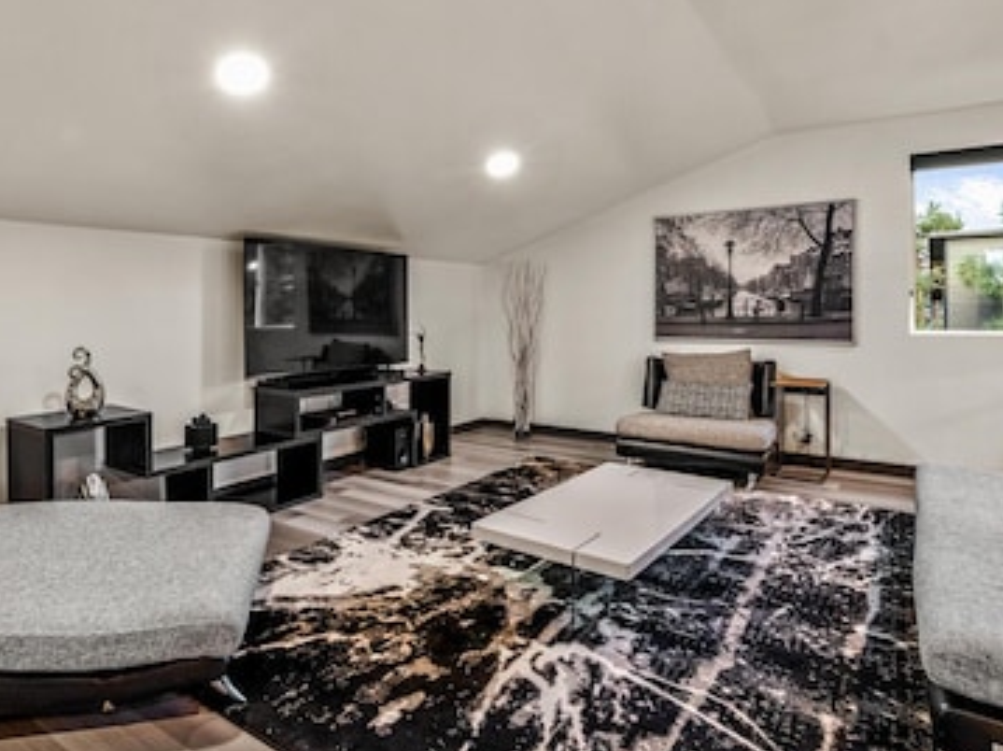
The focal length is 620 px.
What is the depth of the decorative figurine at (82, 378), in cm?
318.2
